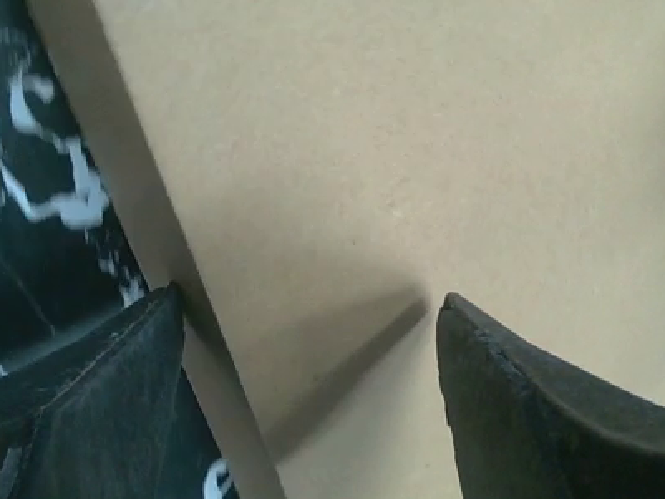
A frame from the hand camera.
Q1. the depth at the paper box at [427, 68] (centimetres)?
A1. 13.7 cm

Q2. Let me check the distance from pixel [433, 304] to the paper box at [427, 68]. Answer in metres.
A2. 0.056 m

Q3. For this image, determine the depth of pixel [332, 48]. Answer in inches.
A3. 4.9 in

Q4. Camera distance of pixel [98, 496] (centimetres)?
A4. 9.4 cm

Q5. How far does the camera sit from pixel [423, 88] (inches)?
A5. 5.5 in

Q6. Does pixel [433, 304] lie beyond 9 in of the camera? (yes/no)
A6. no

